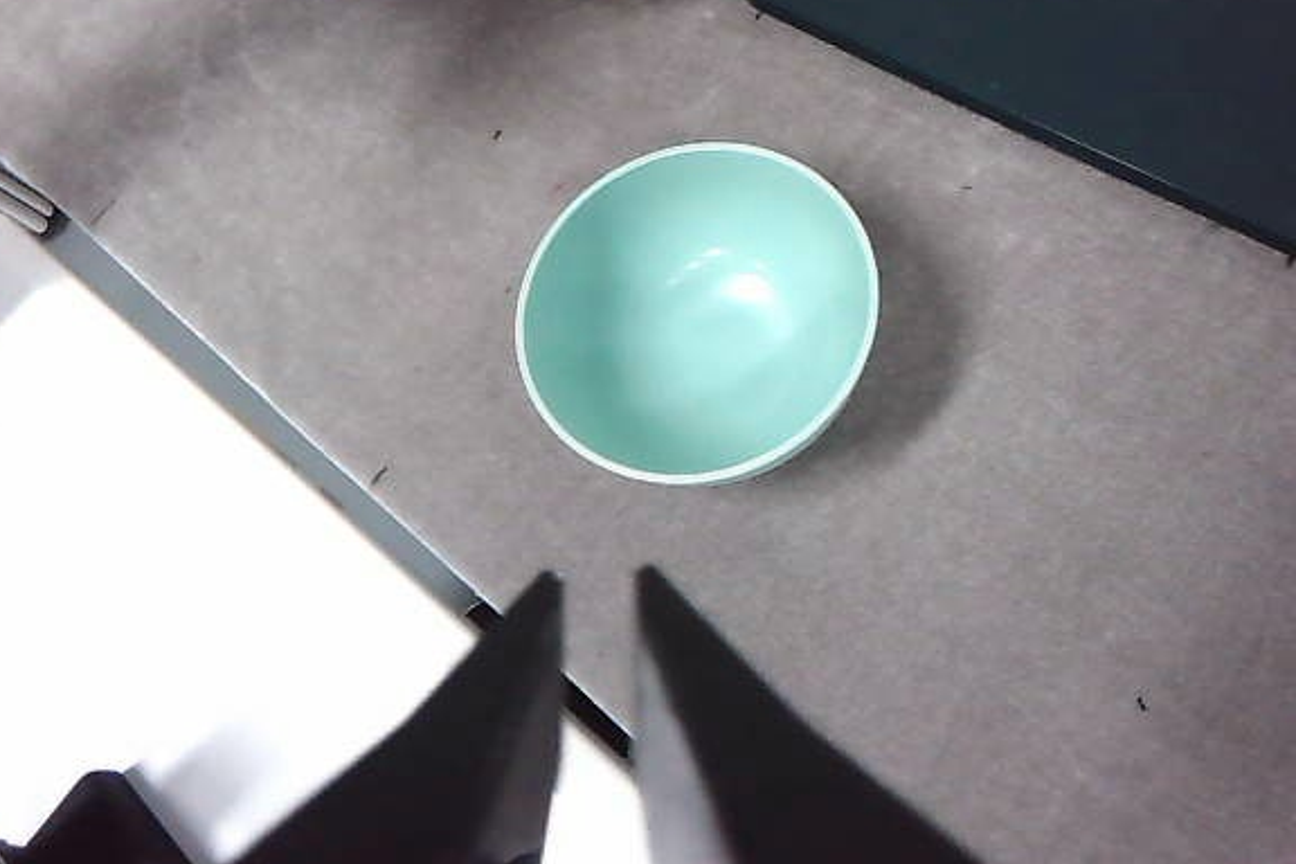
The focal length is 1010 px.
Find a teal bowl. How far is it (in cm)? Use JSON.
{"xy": [698, 304], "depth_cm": 38.6}
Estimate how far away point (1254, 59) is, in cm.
35.0
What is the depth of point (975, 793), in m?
0.302
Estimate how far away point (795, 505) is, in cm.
35.0
